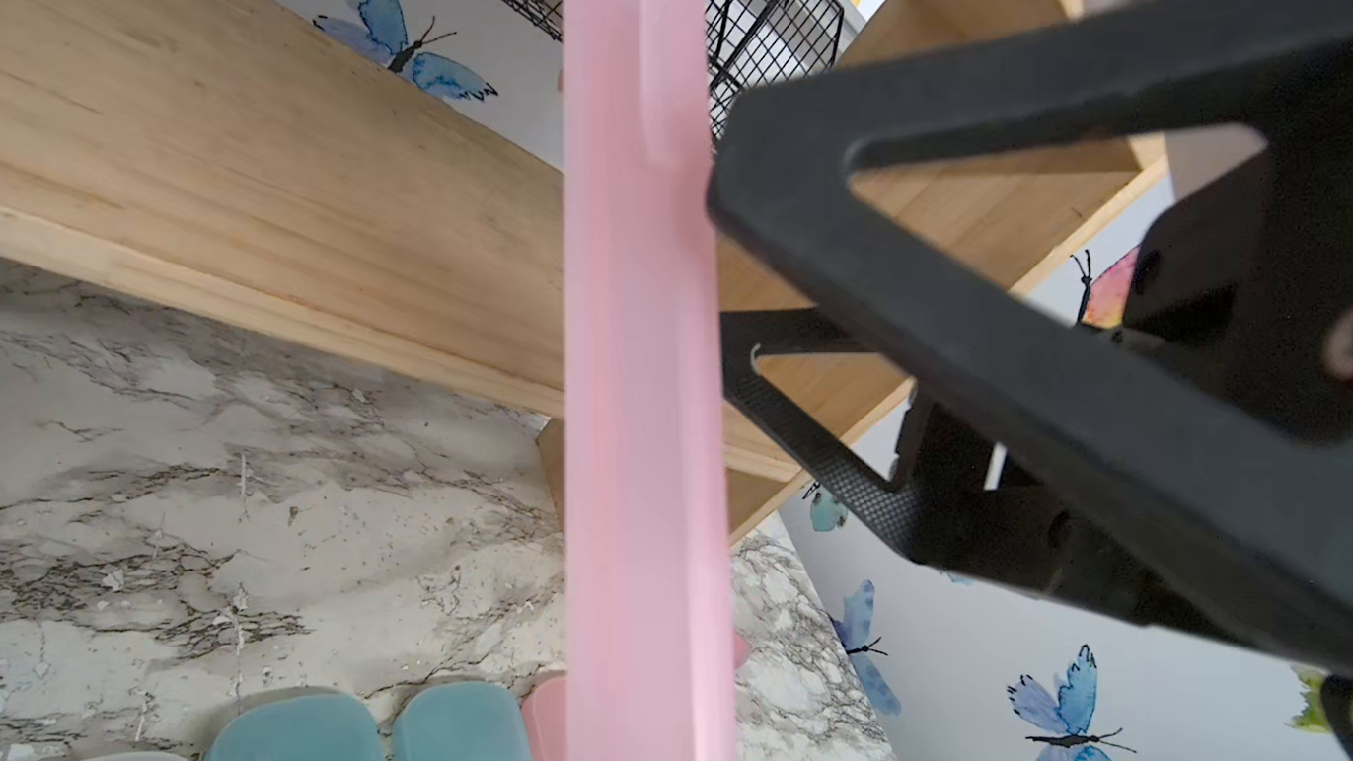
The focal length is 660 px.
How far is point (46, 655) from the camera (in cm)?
29.0
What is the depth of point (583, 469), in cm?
7.7
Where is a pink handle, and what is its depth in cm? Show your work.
Position in the image: (649, 567)
Edges: (567, 416), (720, 415)
Span in pixels = sqrt((720 - 567)^2 + (416 - 415)^2) = 153 px
Actual span ≈ 1.8 cm
Distance from the camera = focal length * actual span / span in pixels = 660 * 1.8 / 153 = 7.8 cm
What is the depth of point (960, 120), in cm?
6.3
